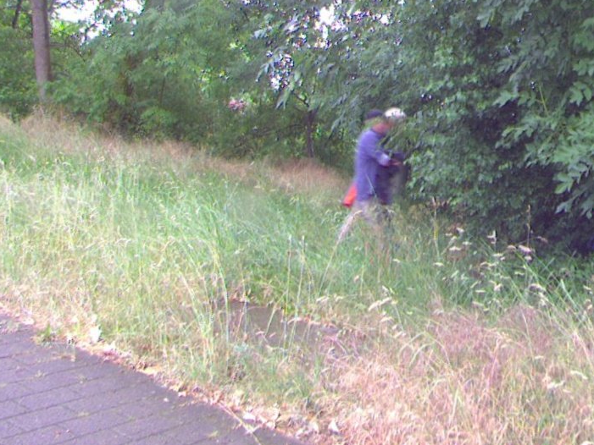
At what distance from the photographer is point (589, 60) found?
14.2 feet

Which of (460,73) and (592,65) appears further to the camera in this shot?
(460,73)

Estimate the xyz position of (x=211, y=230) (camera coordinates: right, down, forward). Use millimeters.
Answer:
(-653, 52, 6944)

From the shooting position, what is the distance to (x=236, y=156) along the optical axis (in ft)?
55.6

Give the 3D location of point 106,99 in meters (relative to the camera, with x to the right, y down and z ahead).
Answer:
(-3.20, -2.06, 14.93)

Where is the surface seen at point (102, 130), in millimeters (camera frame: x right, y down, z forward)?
(-3309, -1579, 15274)

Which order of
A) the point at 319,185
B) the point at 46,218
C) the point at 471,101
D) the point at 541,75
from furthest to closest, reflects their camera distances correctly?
the point at 319,185 > the point at 46,218 > the point at 471,101 > the point at 541,75

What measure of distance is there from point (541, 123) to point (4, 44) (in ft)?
47.9

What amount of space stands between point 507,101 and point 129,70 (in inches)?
500

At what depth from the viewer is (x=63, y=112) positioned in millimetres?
16077

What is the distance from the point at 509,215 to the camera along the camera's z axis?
20.9 ft

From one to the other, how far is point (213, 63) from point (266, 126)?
1731 millimetres

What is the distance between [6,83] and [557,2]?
46.8 ft

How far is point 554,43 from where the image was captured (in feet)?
14.5

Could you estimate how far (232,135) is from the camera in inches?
632

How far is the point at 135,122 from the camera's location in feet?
55.8

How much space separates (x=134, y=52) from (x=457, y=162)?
9.63 metres

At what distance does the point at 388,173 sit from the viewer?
30.6ft

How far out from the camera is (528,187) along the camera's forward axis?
5731mm

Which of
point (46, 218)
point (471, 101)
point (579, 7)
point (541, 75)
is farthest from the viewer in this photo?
point (46, 218)

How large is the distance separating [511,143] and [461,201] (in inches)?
49.4

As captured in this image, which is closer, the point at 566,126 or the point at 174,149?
the point at 566,126

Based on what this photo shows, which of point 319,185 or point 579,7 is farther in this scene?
point 319,185
